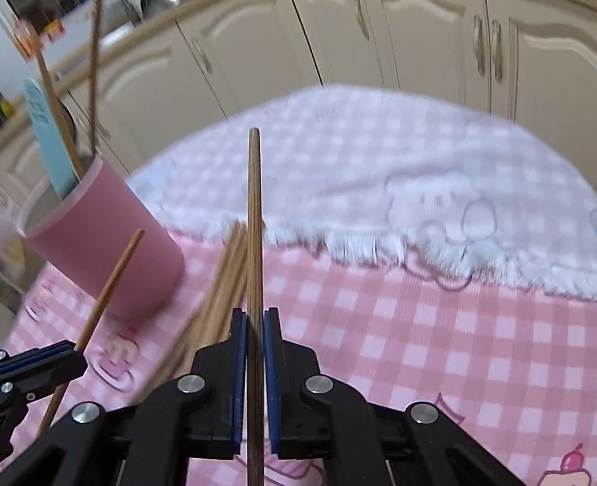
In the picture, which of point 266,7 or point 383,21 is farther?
point 266,7

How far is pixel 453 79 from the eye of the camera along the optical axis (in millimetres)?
712

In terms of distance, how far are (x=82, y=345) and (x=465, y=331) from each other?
0.215m

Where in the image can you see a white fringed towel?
(390,181)

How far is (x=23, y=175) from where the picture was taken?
90.5 cm

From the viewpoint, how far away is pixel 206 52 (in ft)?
3.350

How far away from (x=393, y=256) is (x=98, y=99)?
3.696ft

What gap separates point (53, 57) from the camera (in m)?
1.127

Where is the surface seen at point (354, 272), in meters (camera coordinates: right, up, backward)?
(0.036, -0.018, -0.213)

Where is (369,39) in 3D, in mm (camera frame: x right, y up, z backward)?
(233, 607, -881)

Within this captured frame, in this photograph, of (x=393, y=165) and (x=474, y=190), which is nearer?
(x=474, y=190)

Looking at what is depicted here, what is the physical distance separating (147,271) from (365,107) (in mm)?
248

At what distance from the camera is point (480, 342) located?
161 mm

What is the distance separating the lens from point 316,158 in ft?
0.941

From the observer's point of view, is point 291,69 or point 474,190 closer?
point 474,190

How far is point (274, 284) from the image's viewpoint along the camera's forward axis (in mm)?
224

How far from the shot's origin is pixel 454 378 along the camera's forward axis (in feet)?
0.507

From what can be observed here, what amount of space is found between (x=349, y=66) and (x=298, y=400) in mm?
1217
